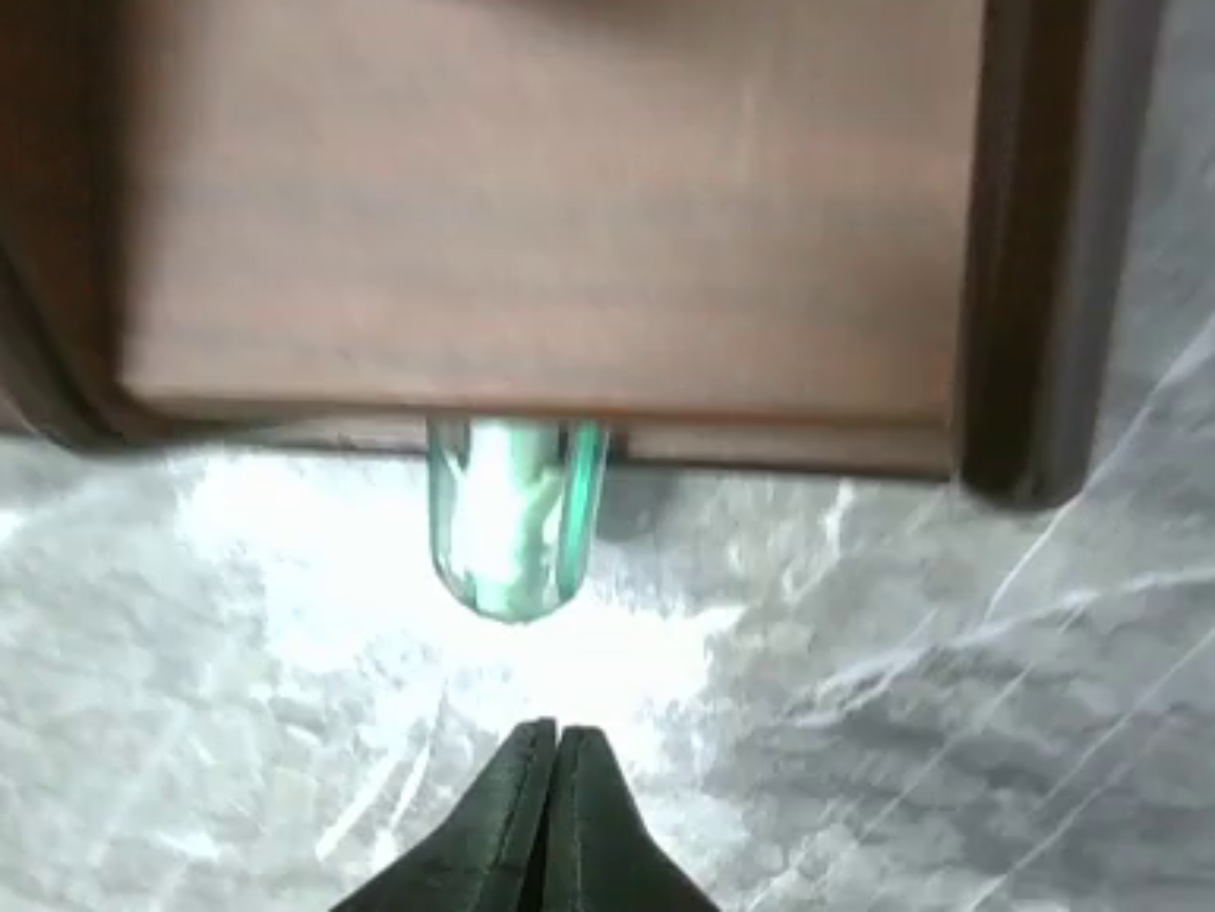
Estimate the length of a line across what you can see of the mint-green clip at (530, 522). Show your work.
Physical size ≈ 2.2 cm
Endpoints: (430, 522), (594, 522)
Apparent size = 594 - 430 = 164 px
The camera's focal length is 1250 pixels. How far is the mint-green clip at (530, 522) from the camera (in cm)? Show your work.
Distance from the camera = focal length × physical size / apparent size = 1250 × 2.2 / 164 = 16.8 cm
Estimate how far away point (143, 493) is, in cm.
20.8
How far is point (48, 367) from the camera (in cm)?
9.9
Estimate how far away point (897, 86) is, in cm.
8.1
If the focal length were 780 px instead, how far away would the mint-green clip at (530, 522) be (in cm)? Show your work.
Distance from the camera = focal length × physical size / apparent size = 780 × 2.2 / 164 = 10.5 cm
